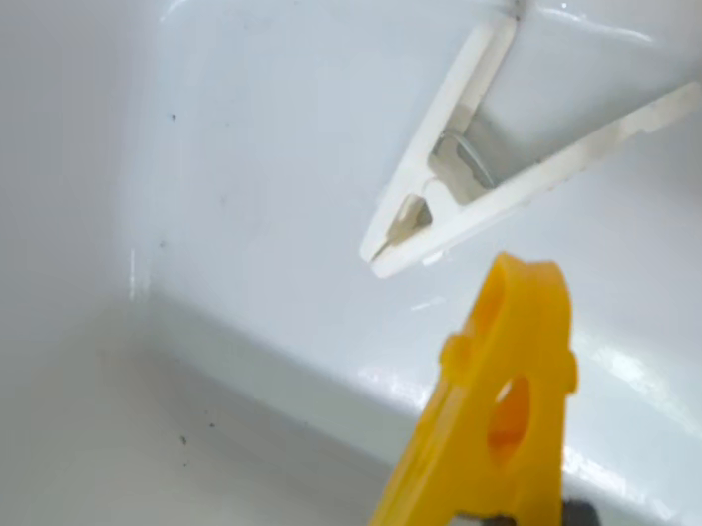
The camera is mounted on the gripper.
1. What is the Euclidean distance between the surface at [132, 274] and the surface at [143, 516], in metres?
0.057
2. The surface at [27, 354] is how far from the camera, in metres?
0.192
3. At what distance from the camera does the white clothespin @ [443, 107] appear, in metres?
0.139
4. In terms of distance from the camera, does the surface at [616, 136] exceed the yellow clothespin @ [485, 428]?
yep
